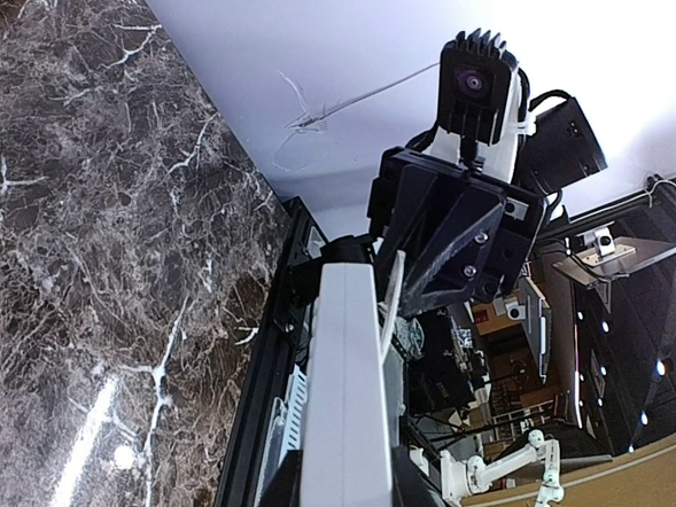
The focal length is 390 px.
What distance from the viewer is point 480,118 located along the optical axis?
18.6 cm

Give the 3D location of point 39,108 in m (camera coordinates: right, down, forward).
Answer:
(-0.280, -0.137, 0.279)

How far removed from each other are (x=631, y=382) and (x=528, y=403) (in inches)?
53.27

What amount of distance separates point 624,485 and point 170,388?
2.54 metres

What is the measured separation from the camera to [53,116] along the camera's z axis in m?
0.29

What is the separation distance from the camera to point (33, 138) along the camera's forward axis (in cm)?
26.9

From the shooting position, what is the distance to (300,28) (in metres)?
0.57

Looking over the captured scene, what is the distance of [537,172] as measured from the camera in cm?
24.5

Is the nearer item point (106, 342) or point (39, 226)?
point (39, 226)

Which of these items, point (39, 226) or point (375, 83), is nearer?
point (39, 226)

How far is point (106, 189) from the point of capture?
13.40 inches

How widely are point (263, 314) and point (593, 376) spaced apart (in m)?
5.59

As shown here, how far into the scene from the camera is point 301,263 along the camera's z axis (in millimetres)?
667

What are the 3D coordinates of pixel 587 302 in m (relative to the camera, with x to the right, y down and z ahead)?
(3.448, 0.672, 4.681)

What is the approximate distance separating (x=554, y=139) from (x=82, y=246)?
384mm

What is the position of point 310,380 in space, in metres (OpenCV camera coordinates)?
(-0.007, 0.033, 0.098)

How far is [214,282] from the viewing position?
1.498 feet

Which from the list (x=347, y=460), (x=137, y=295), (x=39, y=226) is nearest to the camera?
(x=347, y=460)

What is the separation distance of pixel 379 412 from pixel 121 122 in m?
0.43

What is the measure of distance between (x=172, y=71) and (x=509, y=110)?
0.50 meters

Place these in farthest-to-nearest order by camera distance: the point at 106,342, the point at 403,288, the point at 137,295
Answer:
the point at 137,295 > the point at 106,342 > the point at 403,288

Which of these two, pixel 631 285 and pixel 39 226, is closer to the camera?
pixel 39 226

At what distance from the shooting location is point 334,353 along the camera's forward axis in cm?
10.7
